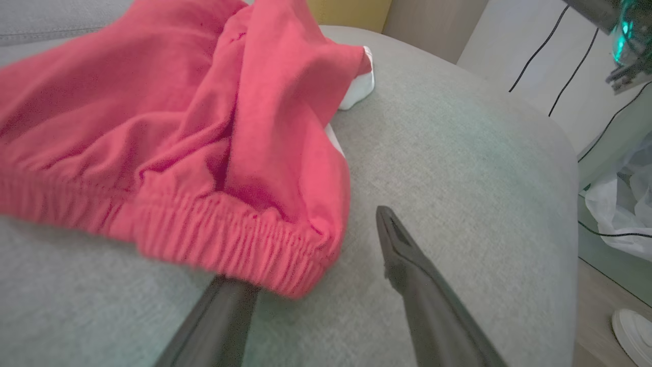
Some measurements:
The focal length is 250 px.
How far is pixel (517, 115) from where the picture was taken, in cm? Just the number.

31.6

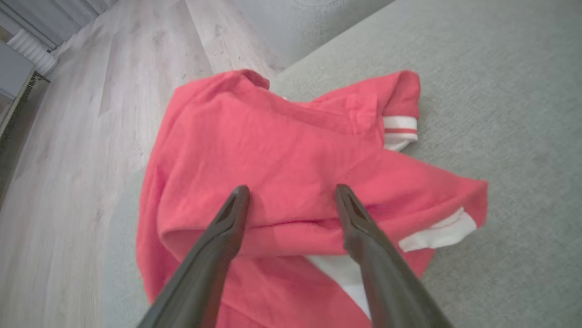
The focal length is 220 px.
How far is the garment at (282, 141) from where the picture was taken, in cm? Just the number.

11.4

